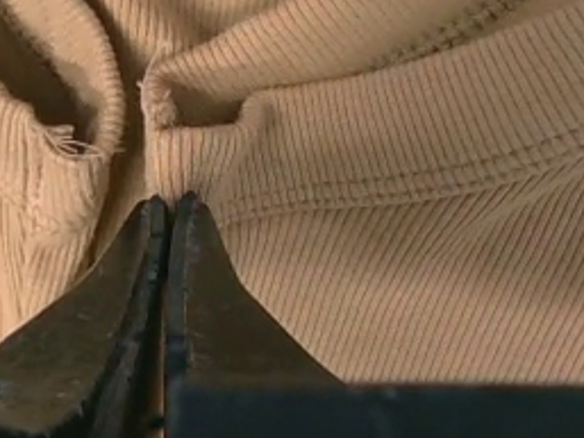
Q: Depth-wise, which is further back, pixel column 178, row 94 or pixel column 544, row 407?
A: Pixel column 178, row 94
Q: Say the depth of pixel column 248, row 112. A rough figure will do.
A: About 148 mm
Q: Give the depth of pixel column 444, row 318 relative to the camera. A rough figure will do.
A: About 169 mm
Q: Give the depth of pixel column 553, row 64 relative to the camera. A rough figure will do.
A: About 141 mm
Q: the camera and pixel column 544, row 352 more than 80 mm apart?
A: Yes
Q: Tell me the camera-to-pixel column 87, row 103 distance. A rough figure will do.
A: About 153 mm
